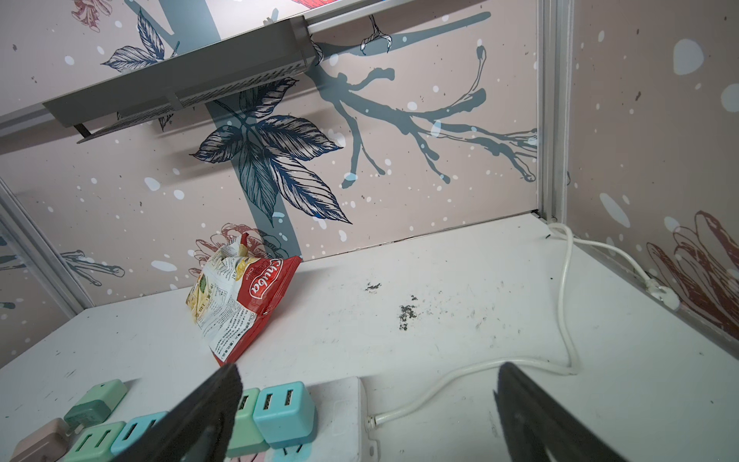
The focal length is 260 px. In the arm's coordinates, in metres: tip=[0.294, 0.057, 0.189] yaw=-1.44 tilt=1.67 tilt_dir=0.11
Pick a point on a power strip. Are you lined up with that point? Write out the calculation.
Power strip: at (340, 403)
Going straight down, the gripper lands: below the image
Error right in the image ≈ -0.059 m
Error up in the image ≈ 0.104 m
Image right, in the arm's axes = (cos(yaw), sin(yaw)) = (cos(-1.44), sin(-1.44)) = (0.130, -0.991)
Image up, in the arm's axes = (-sin(yaw), cos(yaw)) = (0.991, 0.130)
Move = error right · image right + error up · image up = -0.059 · (0.130, -0.991) + 0.104 · (0.991, 0.130) = (0.095, 0.072) m
Goal = tip + move = (0.294, 0.057) + (0.095, 0.072) = (0.389, 0.129) m
Length of the move = √(0.095² + 0.072²) = 0.119 m
Lined up (within 0.02 m)? 0.119 ≥ 0.02, so no
